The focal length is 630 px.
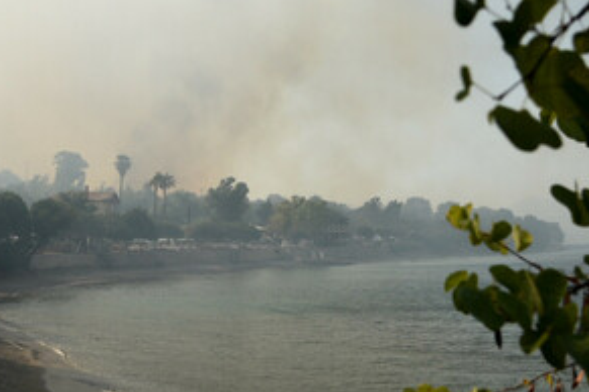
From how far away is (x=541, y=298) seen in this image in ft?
4.36

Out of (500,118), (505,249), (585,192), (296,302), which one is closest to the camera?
(500,118)

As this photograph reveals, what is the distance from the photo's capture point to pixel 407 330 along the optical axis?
177ft

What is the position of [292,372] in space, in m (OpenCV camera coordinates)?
(0.01, 9.65, 35.83)

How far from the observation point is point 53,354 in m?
39.2

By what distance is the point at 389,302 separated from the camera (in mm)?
76586

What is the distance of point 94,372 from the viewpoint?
3476cm

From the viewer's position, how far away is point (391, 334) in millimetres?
51327

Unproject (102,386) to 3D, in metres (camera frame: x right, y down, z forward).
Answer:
(-8.86, 8.81, 31.07)

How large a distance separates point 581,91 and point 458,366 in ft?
130

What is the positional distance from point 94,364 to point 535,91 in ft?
128

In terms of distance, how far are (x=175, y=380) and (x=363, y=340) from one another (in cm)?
1847

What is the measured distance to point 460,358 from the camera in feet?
134

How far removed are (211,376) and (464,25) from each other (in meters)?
34.9

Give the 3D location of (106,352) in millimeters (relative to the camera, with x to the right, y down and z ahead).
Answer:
(-11586, 9639, 41310)

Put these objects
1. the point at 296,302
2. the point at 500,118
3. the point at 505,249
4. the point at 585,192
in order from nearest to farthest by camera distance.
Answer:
the point at 500,118
the point at 585,192
the point at 505,249
the point at 296,302

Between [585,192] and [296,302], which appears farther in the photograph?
[296,302]

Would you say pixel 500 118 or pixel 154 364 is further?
pixel 154 364

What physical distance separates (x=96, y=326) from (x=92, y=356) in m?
13.6

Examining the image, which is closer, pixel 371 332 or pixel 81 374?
pixel 81 374

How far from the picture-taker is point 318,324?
189ft

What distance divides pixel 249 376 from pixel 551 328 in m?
34.4

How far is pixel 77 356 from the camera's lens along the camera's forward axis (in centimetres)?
3948
